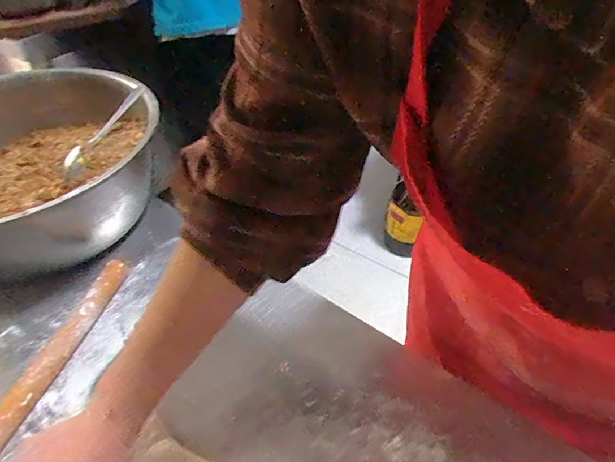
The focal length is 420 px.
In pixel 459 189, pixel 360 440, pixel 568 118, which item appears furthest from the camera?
pixel 360 440

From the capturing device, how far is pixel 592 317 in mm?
165

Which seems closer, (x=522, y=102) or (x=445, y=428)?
(x=522, y=102)

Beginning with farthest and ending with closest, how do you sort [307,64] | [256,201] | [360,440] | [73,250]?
[73,250] > [360,440] > [256,201] > [307,64]

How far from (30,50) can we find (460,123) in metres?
1.172

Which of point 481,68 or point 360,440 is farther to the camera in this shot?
point 360,440

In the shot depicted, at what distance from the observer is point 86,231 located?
510 mm

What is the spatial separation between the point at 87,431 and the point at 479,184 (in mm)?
297

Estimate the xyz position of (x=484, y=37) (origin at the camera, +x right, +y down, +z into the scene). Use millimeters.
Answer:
(65, -71, 155)

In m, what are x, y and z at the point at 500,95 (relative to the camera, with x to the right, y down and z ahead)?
(0.074, -0.052, 0.160)

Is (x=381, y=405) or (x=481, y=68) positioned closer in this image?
(x=481, y=68)

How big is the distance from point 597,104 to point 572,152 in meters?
0.019

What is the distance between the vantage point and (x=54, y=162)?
1.772 feet

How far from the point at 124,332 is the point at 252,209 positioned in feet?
0.928

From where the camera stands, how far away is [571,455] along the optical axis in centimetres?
38.3

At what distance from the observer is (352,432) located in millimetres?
393

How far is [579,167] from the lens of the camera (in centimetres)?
15.8

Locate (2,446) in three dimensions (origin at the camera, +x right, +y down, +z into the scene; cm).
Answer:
(-26.8, 18.9, 36.9)

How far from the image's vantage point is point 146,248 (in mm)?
555

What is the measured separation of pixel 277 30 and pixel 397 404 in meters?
0.352

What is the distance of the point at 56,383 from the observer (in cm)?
42.3

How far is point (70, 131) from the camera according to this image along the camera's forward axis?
62.0 centimetres

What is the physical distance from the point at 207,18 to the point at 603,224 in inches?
46.63
